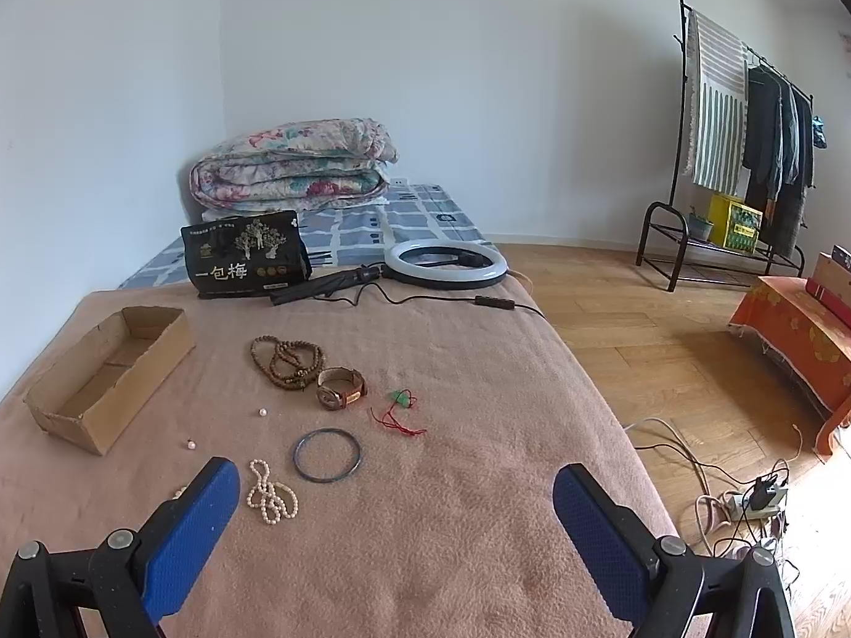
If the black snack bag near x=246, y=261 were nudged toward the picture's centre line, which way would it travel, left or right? right
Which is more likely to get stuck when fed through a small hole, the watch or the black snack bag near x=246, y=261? the black snack bag
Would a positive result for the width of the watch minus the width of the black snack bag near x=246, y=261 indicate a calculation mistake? yes
